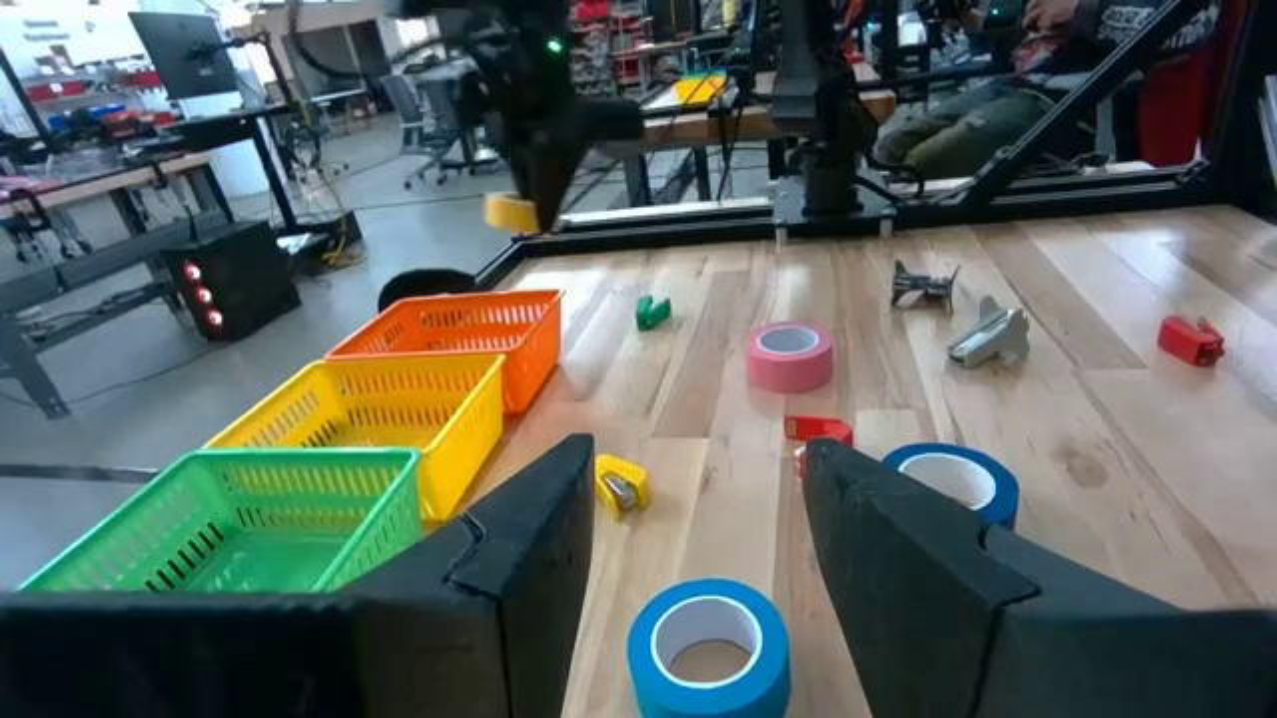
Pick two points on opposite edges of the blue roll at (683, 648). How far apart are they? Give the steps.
Physical span: about 6.1 cm
Edges: (627, 648), (789, 648)
Span in pixels = 789 - 627 = 162 px
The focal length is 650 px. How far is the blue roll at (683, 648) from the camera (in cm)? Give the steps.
Depth = focal length * physical span / span in pixels = 650 * 6.1 / 162 = 24.5 cm
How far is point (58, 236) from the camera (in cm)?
274.5
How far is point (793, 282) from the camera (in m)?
0.608
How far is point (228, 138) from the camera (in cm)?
359.1
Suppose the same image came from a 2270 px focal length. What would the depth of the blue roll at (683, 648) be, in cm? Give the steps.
Depth = focal length * physical span / span in pixels = 2270 * 6.1 / 162 = 85.5 cm
